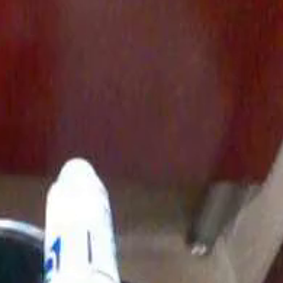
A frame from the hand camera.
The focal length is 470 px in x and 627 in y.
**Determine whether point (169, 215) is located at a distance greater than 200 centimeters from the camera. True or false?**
False.

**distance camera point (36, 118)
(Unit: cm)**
It's 63.7 centimeters away.

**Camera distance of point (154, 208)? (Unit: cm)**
Depth: 97.8 centimeters.

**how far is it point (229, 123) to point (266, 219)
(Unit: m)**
Looks like 0.164 meters.

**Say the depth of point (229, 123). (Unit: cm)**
The camera is 72.0 centimeters from point (229, 123).

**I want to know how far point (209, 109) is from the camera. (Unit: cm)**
The depth is 69.7 centimeters.

